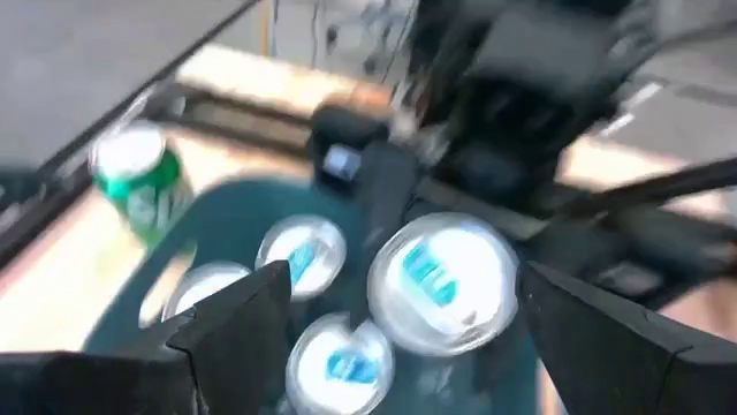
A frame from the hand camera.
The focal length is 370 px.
Operator: Looking at this frame, how far are the fingertips from the green can near column 136, row 171 (meters)?
Robot: Looks like 0.255 m.
